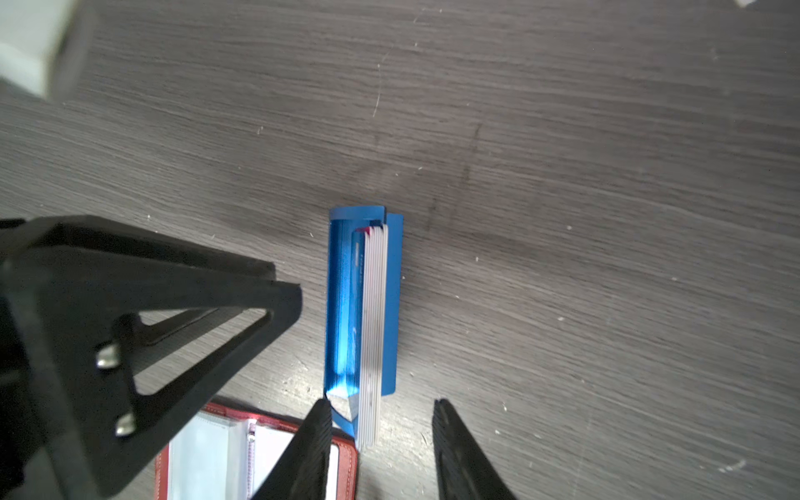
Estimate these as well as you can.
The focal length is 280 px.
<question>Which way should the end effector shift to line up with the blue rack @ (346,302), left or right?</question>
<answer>Left</answer>
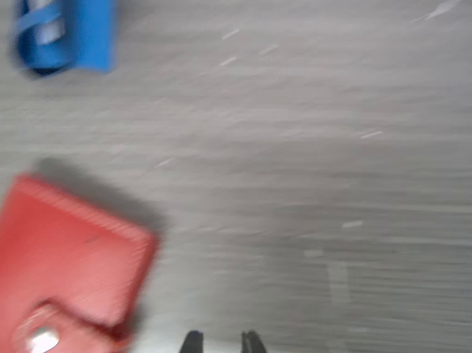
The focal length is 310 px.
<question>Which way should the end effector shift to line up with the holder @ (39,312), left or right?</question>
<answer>Left</answer>
